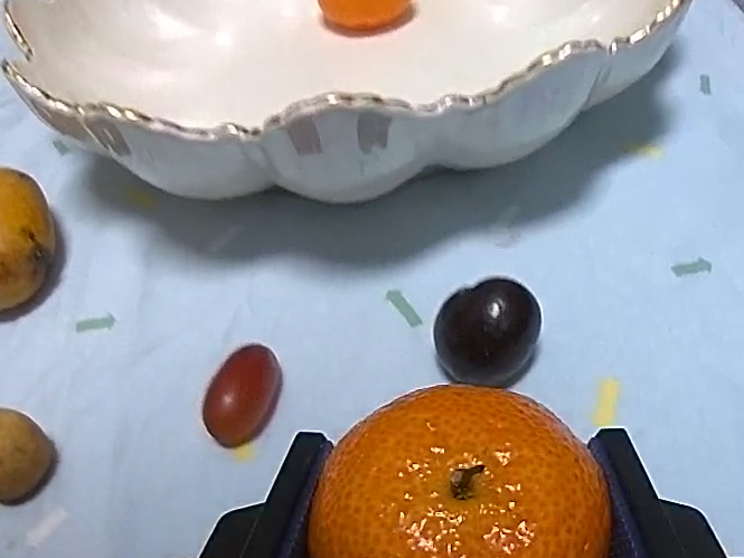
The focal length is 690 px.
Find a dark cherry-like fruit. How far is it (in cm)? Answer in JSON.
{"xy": [489, 327], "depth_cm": 17.0}
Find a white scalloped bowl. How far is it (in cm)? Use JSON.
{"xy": [178, 49], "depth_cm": 29.9}
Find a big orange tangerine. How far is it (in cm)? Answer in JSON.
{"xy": [458, 533], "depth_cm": 8.3}
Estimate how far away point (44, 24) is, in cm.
23.2
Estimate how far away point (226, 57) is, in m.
0.29
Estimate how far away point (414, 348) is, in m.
0.19
